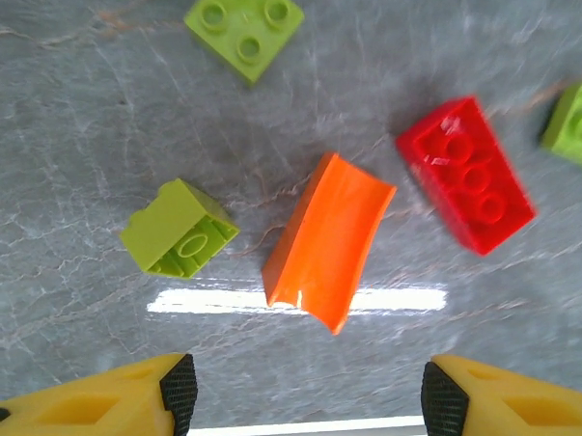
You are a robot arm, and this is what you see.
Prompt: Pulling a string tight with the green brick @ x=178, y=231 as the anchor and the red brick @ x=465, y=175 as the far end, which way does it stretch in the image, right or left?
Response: Right.

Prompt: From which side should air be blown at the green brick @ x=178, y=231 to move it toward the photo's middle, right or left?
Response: Left.

